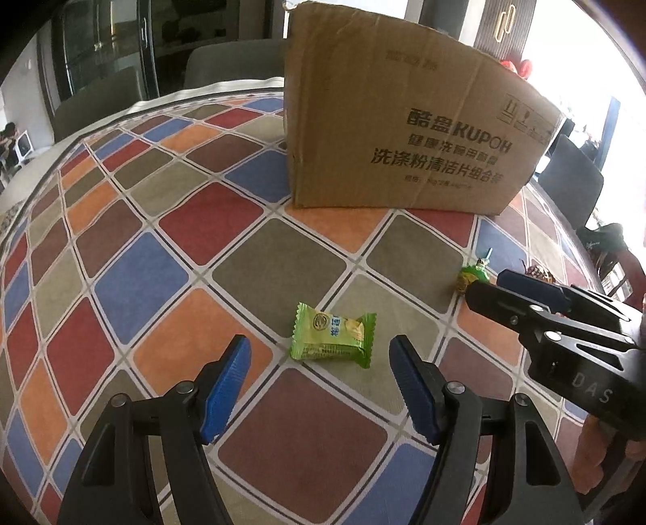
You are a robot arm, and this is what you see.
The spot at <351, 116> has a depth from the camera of 0.122 m.
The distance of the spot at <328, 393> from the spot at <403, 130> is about 0.162 m.
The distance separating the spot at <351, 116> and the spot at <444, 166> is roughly 0.086 m.
